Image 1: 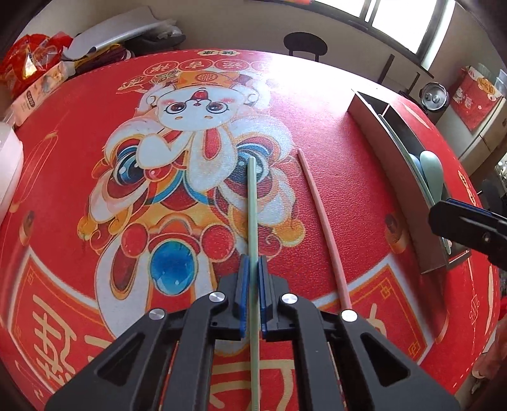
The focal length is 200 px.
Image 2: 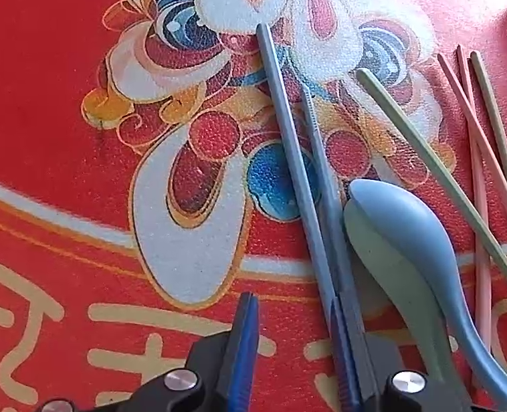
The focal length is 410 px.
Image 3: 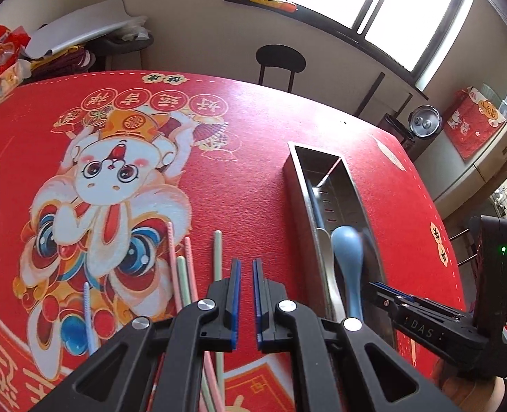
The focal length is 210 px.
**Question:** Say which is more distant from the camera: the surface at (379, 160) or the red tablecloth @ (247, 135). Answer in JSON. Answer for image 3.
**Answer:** {"result": "surface at (379, 160)"}

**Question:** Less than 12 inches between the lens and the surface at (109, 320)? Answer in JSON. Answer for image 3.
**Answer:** {"result": true}

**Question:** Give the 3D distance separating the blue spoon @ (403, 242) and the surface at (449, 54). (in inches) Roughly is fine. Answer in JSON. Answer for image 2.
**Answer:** {"result_in": 7}

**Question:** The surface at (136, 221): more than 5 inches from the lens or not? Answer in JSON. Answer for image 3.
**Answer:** {"result": true}

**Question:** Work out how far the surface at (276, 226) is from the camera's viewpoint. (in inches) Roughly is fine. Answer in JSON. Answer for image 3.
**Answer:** {"result_in": 10}

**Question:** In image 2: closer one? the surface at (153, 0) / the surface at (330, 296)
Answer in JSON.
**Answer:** {"result": "surface at (330, 296)"}

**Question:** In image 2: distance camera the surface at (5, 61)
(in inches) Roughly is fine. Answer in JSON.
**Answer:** {"result_in": 7}

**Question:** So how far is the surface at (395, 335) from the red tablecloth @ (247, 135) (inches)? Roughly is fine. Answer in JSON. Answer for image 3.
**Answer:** {"result_in": 14}

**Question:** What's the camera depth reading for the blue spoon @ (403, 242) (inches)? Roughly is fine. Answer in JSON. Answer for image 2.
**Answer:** {"result_in": 6}

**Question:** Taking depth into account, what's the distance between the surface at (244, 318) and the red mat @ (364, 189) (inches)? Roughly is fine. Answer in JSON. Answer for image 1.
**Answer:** {"result_in": 7}

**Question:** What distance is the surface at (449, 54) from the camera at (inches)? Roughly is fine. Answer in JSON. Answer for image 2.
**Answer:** {"result_in": 10}

